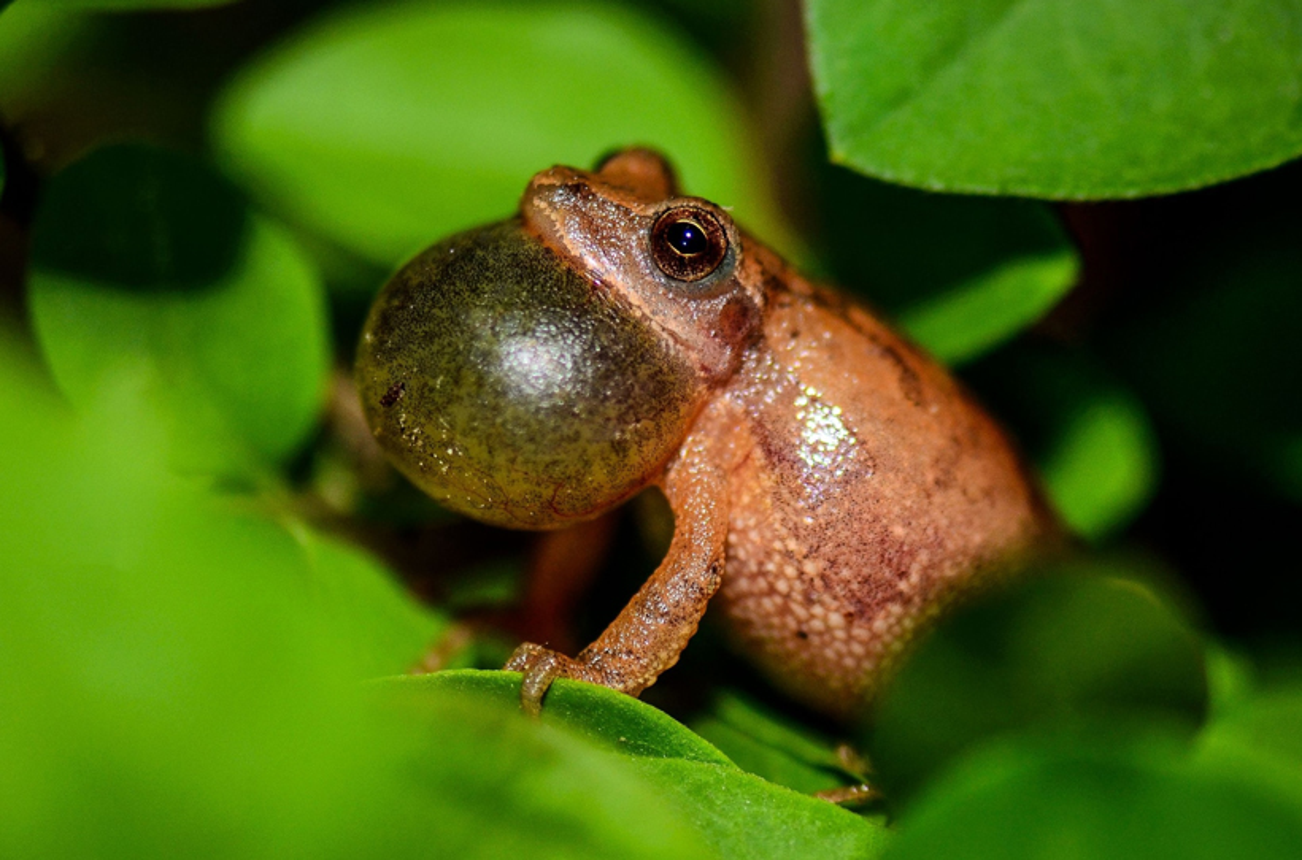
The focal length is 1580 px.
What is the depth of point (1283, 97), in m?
0.070
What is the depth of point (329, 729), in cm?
5.0
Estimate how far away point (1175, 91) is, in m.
0.071
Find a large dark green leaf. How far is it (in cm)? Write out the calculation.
Position in the image: (178, 305)
Edges: (57, 175), (302, 438)
Apparent size = √((302 - 57)² + (438 - 175)²) = 359 px
True size ≈ 1.6 cm
Distance = focal length × true size / apparent size = 1580 × 1.6 / 359 = 7.0 cm
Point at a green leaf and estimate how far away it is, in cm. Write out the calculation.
Position in the image: (572, 711)
Edges: (388, 679), (734, 765)
Apparent size = √((734 - 388)² + (765 - 679)²) = 357 px
True size ≈ 1.4 cm
Distance = focal length × true size / apparent size = 1580 × 1.4 / 357 = 6.2 cm
